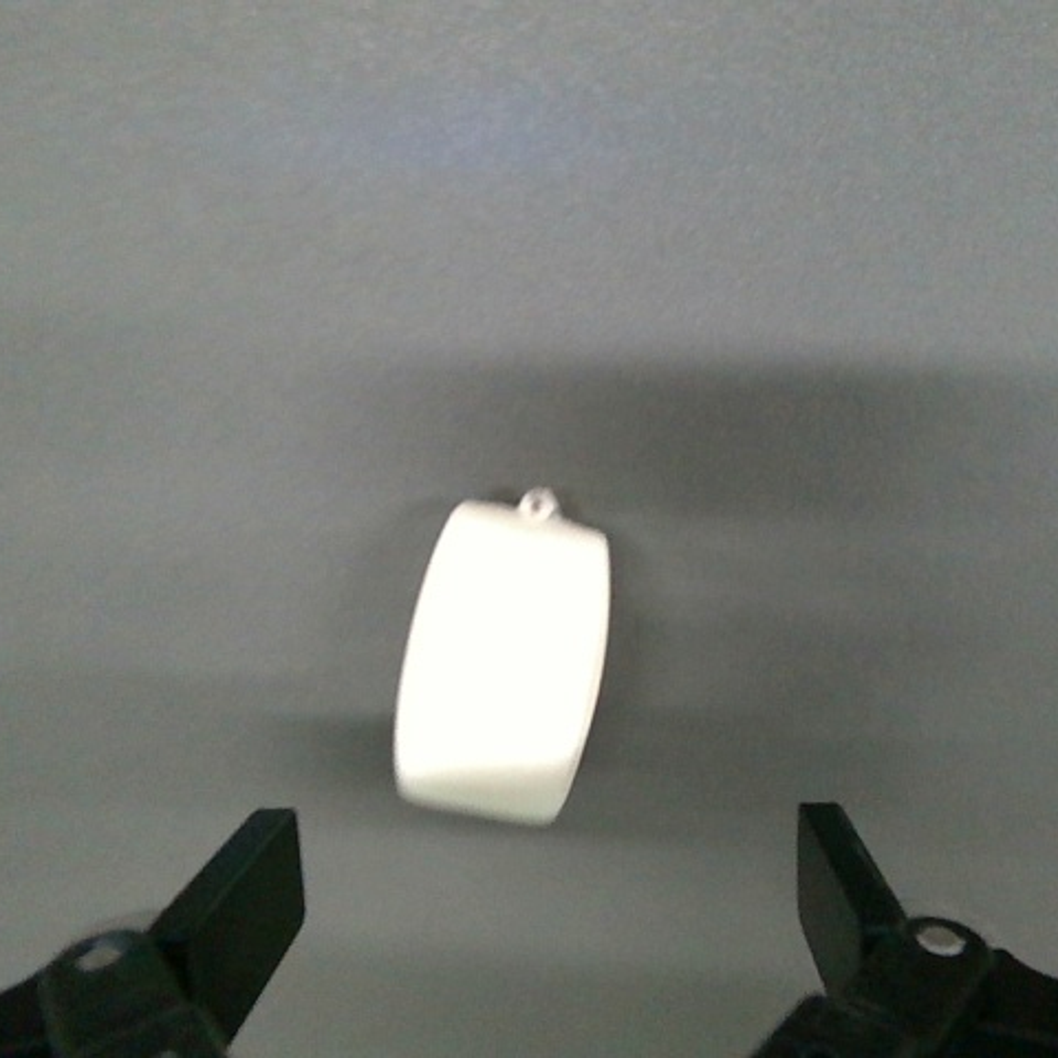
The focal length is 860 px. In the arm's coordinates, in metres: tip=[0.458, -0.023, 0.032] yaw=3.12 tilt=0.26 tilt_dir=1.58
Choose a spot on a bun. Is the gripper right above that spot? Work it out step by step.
Bun: at (505, 662)
Where the gripper would land: (560, 752)
Gap right in the picture ≈ -0.007 m
Gap up in the picture ≈ 0.041 m
Picture right, in the arm's axes = (cos(yaw), sin(yaw)) = (cos(3.12), sin(3.12)) = (-1.000, 0.022)
Picture up, in the arm's axes = (-sin(yaw), cos(yaw)) = (-0.022, -1.000)
Move = gap right * picture right + gap up * picture up = -0.007 * (-1.000, 0.022) + 0.041 * (-0.022, -1.000) = (0.006, -0.041) m
Goal = tip + move = (0.458, -0.023) + (0.006, -0.041) = (0.464, -0.064) m
Length of the move = sqrt(0.006^2 + (-0.041)^2) = 0.041 m
Lined up (within 0.02 m)? 0.041 >= 0.02, so no
